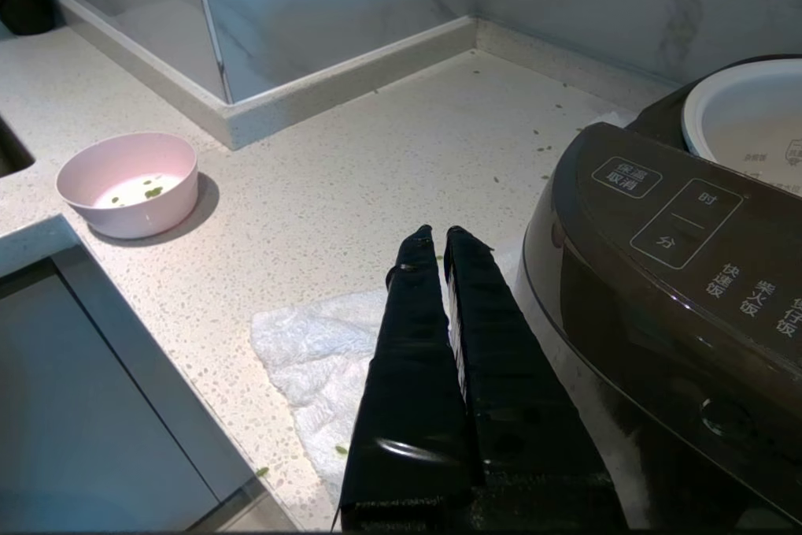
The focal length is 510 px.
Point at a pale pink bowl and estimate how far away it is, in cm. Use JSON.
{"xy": [109, 180], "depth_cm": 48.5}
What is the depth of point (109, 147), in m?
0.477
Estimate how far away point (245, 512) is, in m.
1.052
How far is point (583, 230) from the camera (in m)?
0.178
